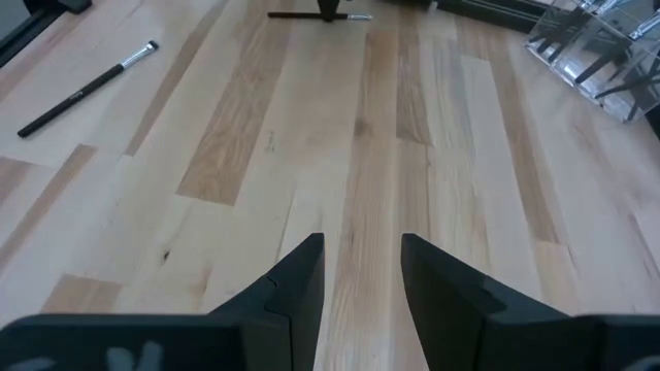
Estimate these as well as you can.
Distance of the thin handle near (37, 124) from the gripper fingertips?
29.6 cm, roughly.
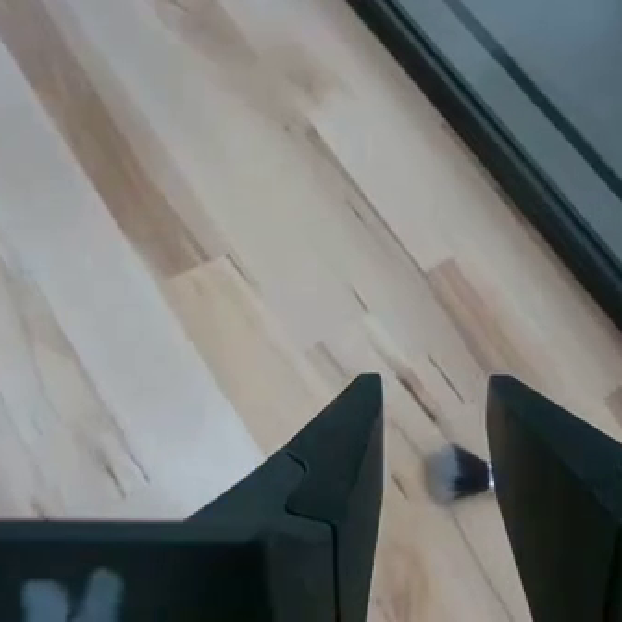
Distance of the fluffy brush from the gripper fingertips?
19.0 cm, roughly.
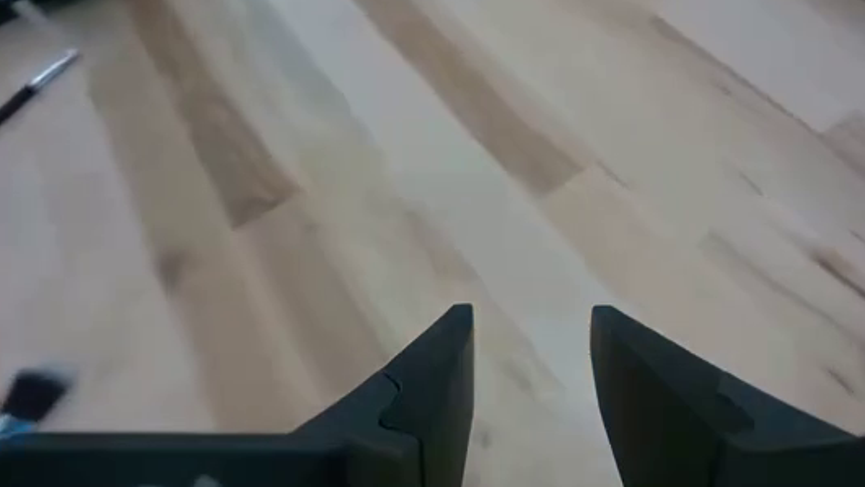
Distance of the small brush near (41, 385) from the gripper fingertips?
26.5 cm, roughly.
